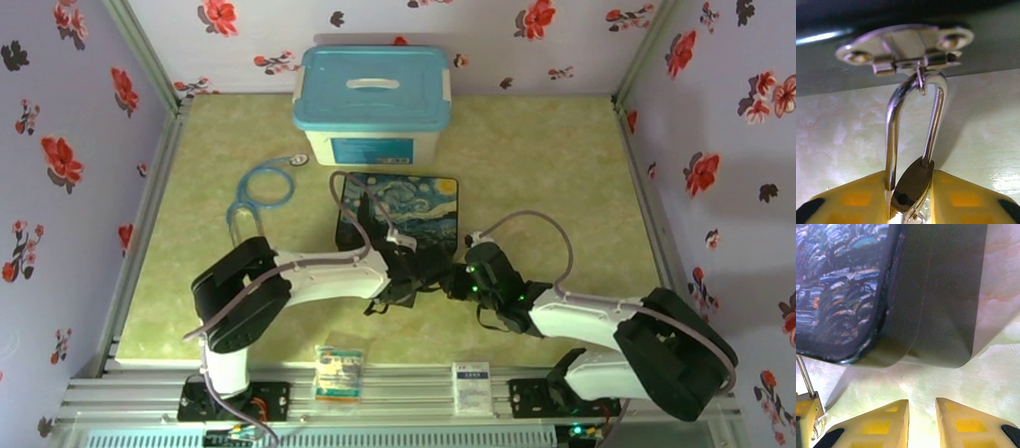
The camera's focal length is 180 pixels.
### sideways offset the padlock seen at 818,405 vs gripper
(Unit: inches) Return JSON. Positive means right.
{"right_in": -3.7}

### Along the approach axis, how far is the padlock seen at 818,405 ahead of the jaws (inches)? Return JSON.
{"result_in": 2.1}

